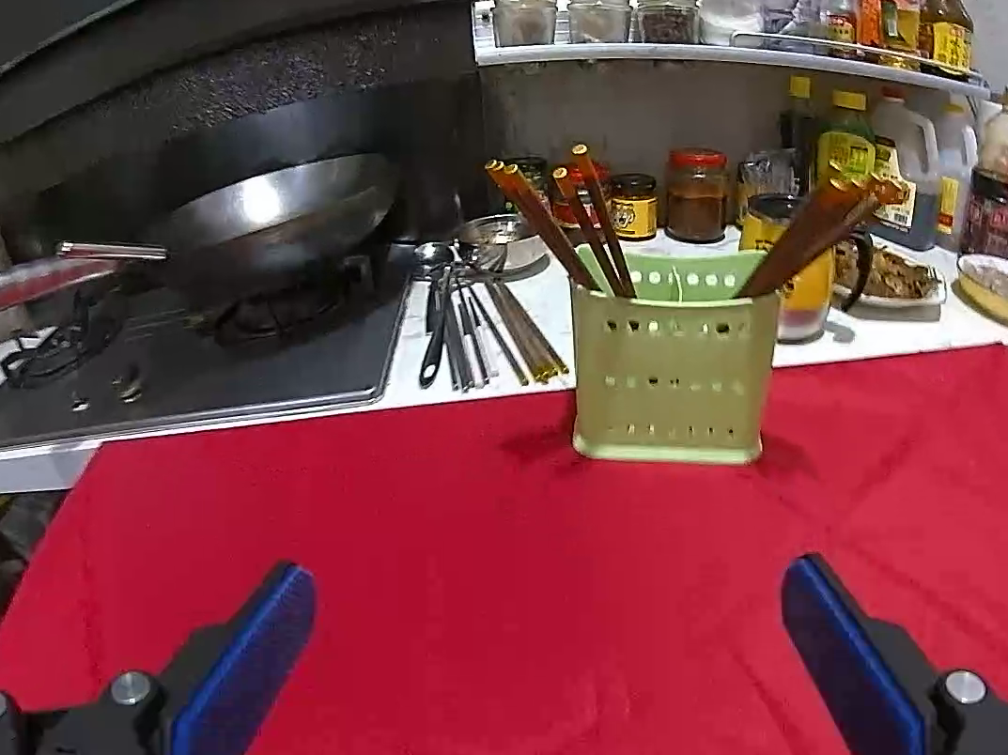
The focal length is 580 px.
Query: For a grab at the centre of this view, which way should the robot correct to get the wok, left or right?
Result: Left.
Query: Would swinging the camera right bring the wok closer to the middle of the image?
Result: No.
